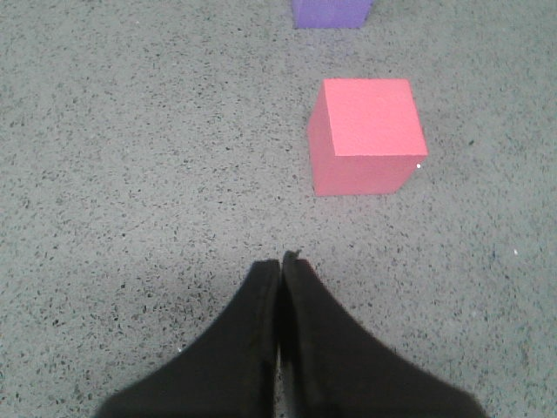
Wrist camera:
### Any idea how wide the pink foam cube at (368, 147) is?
It measures about 8.0 centimetres.

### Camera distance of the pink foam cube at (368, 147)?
26.0 centimetres.

